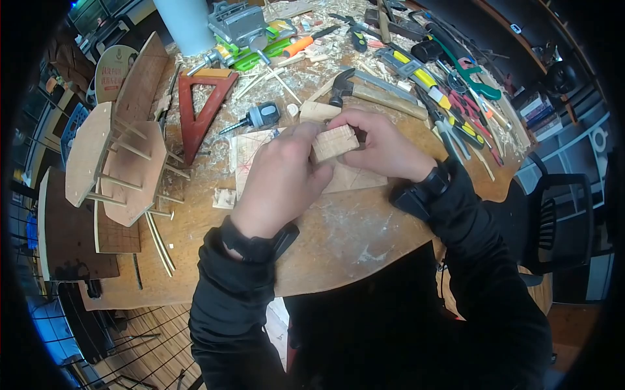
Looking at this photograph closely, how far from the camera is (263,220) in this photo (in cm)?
19.4

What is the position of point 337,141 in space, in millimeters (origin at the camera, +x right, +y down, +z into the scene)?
(31, -74, 256)

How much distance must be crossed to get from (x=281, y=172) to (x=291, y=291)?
0.592 ft

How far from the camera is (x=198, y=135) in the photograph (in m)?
0.30

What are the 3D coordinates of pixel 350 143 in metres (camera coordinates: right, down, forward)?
(0.048, -0.073, 0.260)

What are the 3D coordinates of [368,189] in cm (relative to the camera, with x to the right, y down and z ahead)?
(8.4, -1.2, 30.1)

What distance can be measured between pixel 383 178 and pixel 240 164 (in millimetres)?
220

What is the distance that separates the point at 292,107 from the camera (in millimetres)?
307

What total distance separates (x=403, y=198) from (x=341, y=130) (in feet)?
0.41

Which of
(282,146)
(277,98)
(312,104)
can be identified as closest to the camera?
(282,146)

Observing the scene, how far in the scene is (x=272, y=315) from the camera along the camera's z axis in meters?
0.91

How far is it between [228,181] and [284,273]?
166 millimetres

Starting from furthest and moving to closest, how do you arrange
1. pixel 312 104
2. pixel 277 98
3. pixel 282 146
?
pixel 277 98, pixel 312 104, pixel 282 146

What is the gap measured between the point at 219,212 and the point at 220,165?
78 mm

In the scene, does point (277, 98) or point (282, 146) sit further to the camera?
point (277, 98)

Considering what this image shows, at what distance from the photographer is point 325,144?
0.25 metres

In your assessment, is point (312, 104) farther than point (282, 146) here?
Yes

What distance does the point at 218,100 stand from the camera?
1.002ft

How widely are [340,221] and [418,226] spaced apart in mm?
133

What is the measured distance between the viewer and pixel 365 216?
294 millimetres

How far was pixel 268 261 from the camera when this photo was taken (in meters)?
0.22

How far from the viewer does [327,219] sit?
0.959 feet
